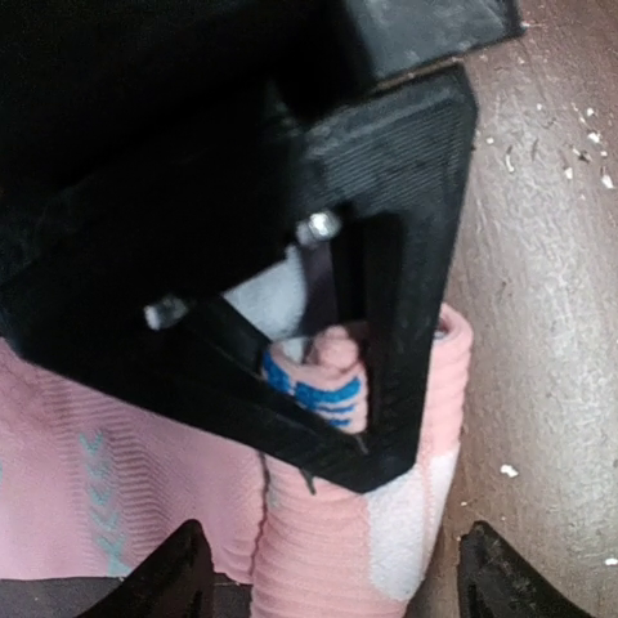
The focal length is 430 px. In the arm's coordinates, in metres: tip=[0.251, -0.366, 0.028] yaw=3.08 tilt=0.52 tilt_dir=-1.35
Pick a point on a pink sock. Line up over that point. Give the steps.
Pink sock: at (340, 554)
Where the gripper would land: (335, 546)
Error right in the image ≈ 0.002 m
Error up in the image ≈ 0.000 m
Image right, in the arm's axes = (cos(yaw), sin(yaw)) = (cos(3.08), sin(3.08)) = (-0.998, 0.062)
Image up, in the arm's axes = (-sin(yaw), cos(yaw)) = (-0.062, -0.998)
Move = error right × image right + error up × image up = 0.002 × (-0.998, 0.062) + 0.000 × (-0.062, -0.998) = (-0.002, 0.000) m
Target = tip + move = (0.251, -0.366) + (-0.002, 0.000) = (0.249, -0.366) m
Length of the move = √((-0.002)² + 0.000²) = 0.002 m
Already lined up (within 0.02 m)? 0.002 < 0.02, so yes
